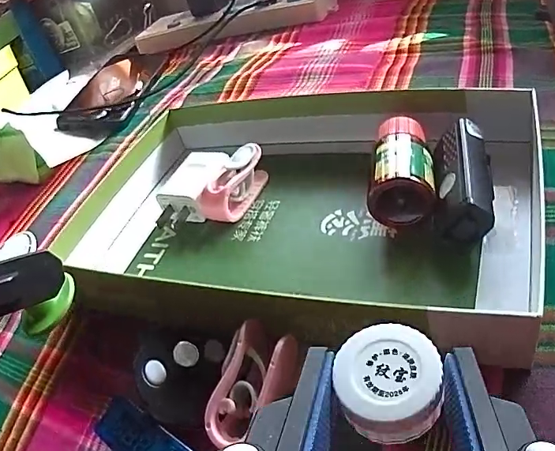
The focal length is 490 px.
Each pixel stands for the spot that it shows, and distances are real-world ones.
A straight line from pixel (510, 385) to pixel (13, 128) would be 42 cm long.
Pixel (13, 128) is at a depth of 38 cm.
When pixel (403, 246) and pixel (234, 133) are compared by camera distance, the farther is pixel (234, 133).
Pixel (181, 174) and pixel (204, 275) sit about 7 cm from each other.
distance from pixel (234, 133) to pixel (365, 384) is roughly 24 cm
